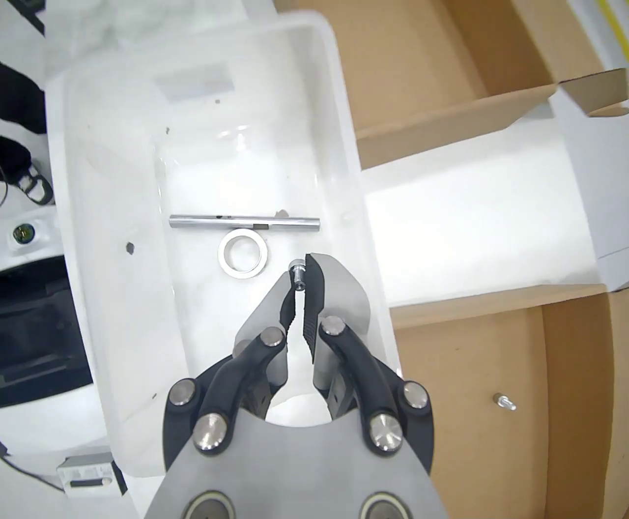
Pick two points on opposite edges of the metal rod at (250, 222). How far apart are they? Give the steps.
Real size: about 15.5 cm
Edge pixels: (169, 220), (320, 224)
Size in pixels = sqrt((320 - 169)^2 + (224 - 220)^2) = 151 px
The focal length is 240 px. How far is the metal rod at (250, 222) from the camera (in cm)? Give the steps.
Depth = focal length * real size / size in pixels = 240 * 15.5 / 151 = 24.6 cm
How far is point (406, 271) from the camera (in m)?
0.258
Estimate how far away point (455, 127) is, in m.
0.215
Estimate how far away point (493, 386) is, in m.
0.247
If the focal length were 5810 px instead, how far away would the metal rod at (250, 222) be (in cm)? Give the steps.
Depth = focal length * real size / size in pixels = 5810 * 15.5 / 151 = 596.4 cm
